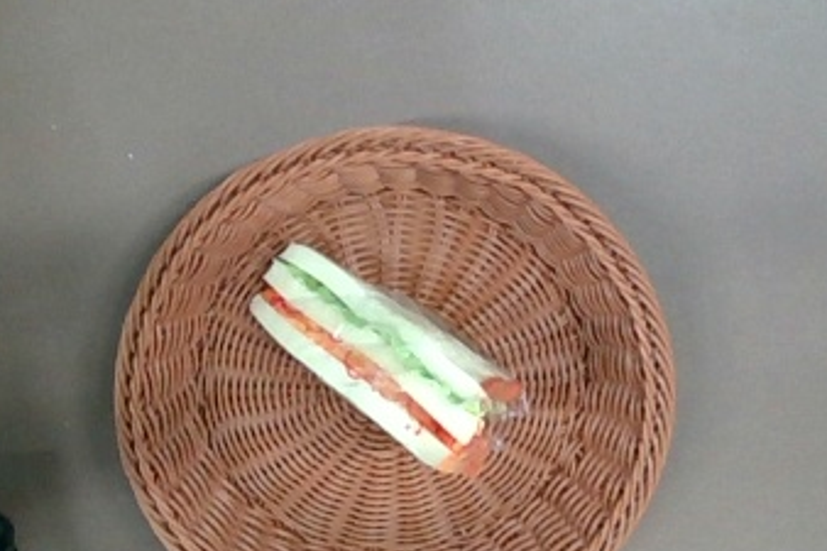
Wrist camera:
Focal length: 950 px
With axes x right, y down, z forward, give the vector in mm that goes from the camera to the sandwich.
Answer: (28, 56, 435)
